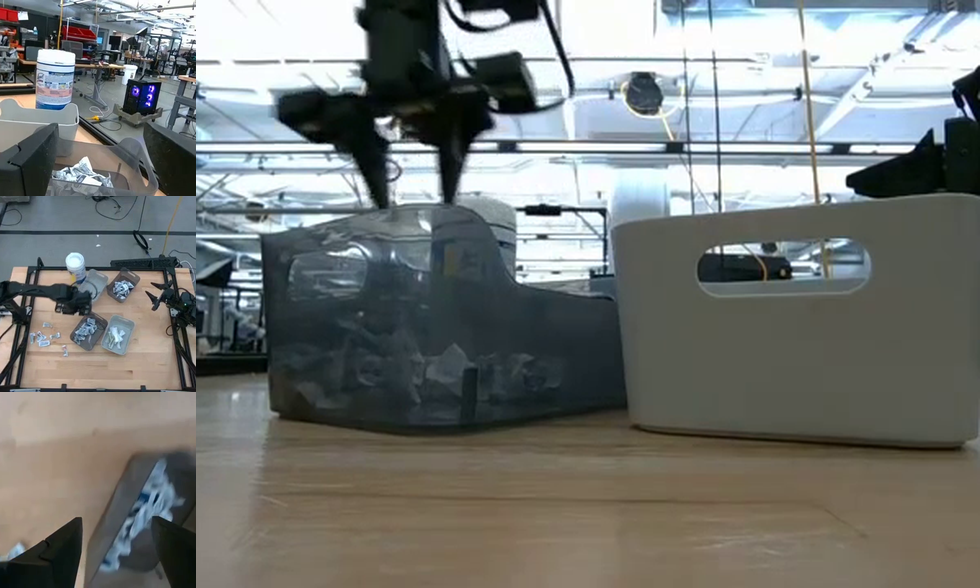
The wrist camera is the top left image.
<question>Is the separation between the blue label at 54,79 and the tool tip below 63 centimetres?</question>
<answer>yep</answer>
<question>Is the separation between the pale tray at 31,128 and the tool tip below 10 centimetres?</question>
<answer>nope</answer>
